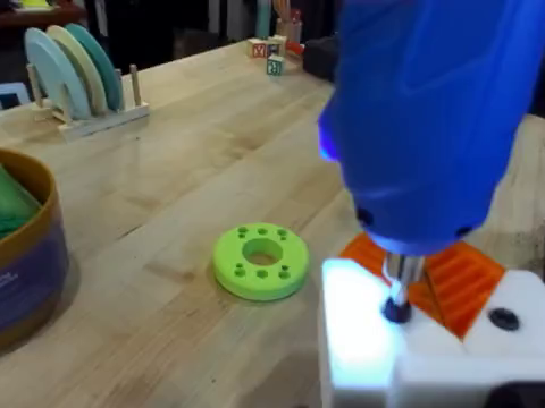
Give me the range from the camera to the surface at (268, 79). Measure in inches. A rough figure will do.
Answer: 32in.
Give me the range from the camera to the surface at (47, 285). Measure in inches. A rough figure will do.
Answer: 12in.
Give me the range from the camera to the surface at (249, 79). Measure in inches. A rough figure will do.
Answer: 32in.
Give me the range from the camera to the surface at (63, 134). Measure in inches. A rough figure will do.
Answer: 22in.
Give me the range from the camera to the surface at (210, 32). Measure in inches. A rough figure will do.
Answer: 114in.
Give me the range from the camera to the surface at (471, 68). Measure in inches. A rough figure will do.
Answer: 3in.
